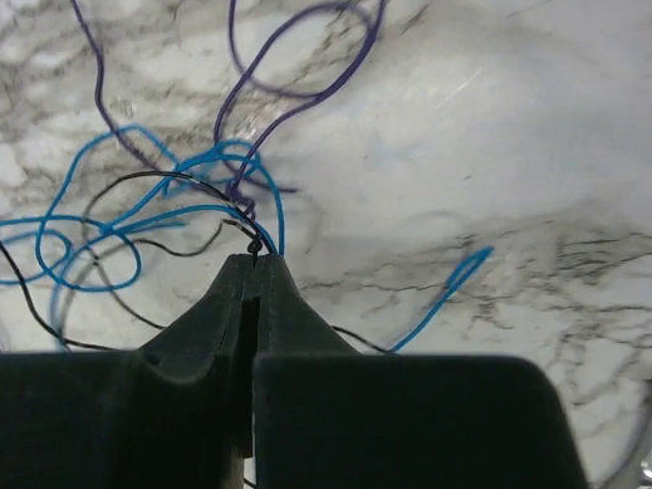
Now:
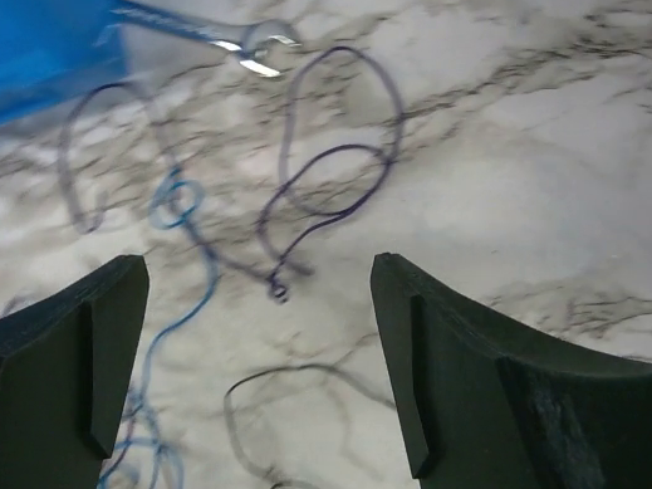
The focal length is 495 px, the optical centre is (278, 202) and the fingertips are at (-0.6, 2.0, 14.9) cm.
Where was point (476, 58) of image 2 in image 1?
out of view
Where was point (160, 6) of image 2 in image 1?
out of view
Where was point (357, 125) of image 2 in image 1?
[295, 8]
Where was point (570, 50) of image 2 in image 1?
out of view
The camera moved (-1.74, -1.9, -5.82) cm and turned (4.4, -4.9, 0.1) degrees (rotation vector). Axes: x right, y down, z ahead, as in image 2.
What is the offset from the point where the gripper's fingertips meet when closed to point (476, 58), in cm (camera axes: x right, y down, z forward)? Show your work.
In image 1: out of view, so can't triangulate
Depth by eye ≈ 22.9 cm
Right of the camera = (x - centre x) · depth / focal length = (476 - 278) · 22.9 / 495 = 9.2 cm
Down from the camera = (y - centre y) · depth / focal length = (58 - 202) · 22.9 / 495 = -6.7 cm
Offset = (right, down, depth) - fingertips = (9.2, -6.7, 22.9) - (-0.6, 2.0, 14.9) = (9.8, -8.7, 8.0) cm
Between the fingers? no
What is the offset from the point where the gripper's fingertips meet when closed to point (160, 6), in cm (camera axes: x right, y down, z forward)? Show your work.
In image 1: out of view, so can't triangulate
Depth by eye ≈ 26.7 cm
Right of the camera = (x - centre x) · depth / focal length = (160 - 278) · 26.7 / 495 = -6.4 cm
Down from the camera = (y - centre y) · depth / focal length = (6 - 202) · 26.7 / 495 = -10.6 cm
Offset = (right, down, depth) - fingertips = (-6.4, -10.6, 26.7) - (-0.6, 2.0, 14.9) = (-5.8, -12.6, 11.8) cm
Between the fingers? no
